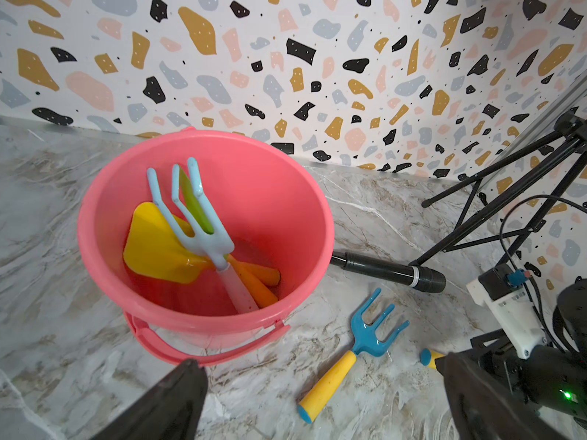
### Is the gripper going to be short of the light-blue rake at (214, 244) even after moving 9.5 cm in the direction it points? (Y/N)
Y

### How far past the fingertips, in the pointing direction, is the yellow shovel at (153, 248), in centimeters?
About 15.3 cm.

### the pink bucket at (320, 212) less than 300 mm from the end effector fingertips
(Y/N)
Y

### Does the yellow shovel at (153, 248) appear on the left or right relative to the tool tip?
Left.

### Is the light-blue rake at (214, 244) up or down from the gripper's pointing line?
It's down.

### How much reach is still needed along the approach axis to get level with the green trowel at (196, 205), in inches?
Close to 6.6 in.

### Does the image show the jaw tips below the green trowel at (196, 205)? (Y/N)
Y.

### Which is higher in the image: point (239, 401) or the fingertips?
The fingertips are higher in the image.

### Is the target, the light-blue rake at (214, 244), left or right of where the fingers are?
From what I can see, left.

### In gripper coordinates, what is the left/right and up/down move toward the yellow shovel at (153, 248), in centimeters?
The gripper should go 17.4 cm to the left and 4.1 cm down.

